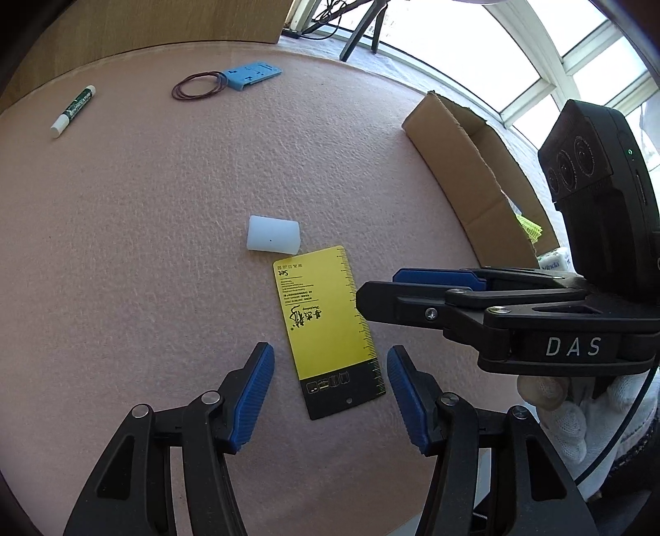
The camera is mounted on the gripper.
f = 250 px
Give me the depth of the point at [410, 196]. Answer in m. 0.220 m.
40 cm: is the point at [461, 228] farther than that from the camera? Nope.
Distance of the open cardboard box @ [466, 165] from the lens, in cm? 20.9 cm.
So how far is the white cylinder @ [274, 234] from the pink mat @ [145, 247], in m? 0.078 m.
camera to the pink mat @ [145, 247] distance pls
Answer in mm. 115 mm.
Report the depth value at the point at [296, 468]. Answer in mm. 110 mm.
